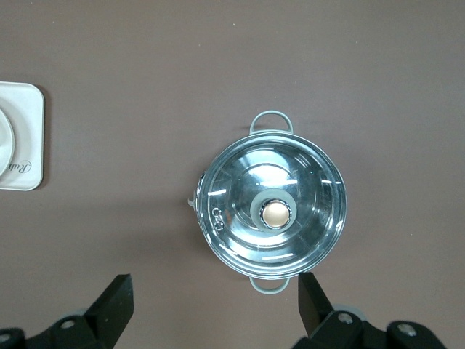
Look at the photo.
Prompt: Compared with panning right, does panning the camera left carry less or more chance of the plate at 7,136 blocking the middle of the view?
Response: more

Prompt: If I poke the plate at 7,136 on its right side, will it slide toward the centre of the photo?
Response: no

